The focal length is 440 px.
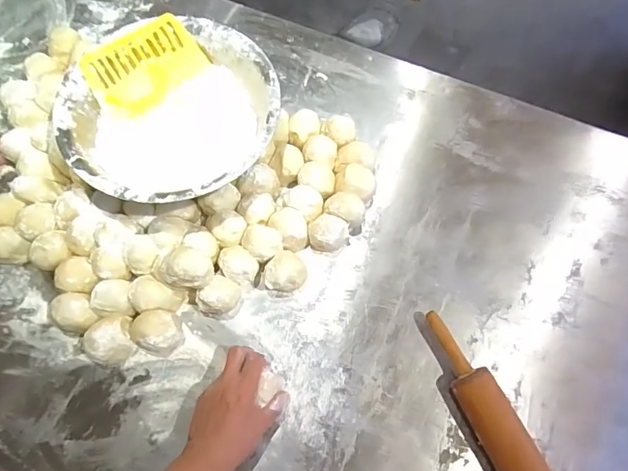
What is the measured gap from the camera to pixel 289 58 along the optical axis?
30.32 inches

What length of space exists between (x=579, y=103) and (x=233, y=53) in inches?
61.52

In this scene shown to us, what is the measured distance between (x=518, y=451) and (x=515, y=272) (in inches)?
9.61

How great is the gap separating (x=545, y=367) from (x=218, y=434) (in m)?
0.432

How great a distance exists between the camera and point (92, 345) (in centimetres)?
54.3

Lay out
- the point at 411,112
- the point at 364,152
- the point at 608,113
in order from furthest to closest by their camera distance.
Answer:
the point at 608,113, the point at 411,112, the point at 364,152

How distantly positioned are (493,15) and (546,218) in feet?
4.994

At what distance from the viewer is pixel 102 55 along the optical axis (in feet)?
1.964

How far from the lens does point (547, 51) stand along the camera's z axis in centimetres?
171.4

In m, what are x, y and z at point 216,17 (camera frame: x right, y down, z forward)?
(-0.182, -0.409, 0.826)

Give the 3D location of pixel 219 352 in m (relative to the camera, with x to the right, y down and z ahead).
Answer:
(-0.125, 0.157, 0.588)

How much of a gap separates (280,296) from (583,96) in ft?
5.398

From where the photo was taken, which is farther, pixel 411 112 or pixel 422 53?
pixel 422 53

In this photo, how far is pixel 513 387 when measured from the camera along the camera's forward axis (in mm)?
572

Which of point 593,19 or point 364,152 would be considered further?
point 593,19

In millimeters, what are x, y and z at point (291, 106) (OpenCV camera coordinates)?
(-38, -215, 732)

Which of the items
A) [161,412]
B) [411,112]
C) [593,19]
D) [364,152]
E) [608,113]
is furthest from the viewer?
[593,19]

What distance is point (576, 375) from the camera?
0.582 meters

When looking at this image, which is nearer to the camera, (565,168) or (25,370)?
(25,370)

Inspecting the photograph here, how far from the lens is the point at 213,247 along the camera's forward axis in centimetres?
60.0

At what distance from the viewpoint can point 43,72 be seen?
71.1 centimetres

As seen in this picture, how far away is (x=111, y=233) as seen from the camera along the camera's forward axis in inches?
23.35

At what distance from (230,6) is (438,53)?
47.25 inches
